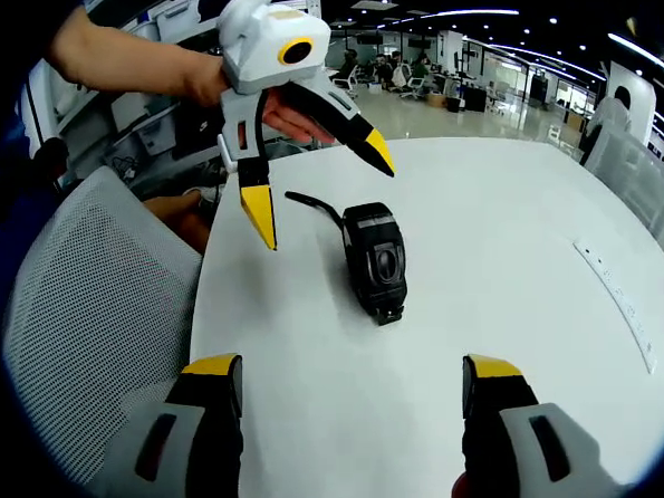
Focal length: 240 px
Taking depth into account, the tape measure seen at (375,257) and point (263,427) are 0.18 meters apart.
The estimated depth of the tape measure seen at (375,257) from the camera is 0.19 meters.
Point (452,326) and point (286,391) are 0.17 meters apart.
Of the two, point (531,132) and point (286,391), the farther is point (531,132).
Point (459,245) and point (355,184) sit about 0.20 meters from each other.
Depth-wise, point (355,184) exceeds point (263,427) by 0.24 meters.
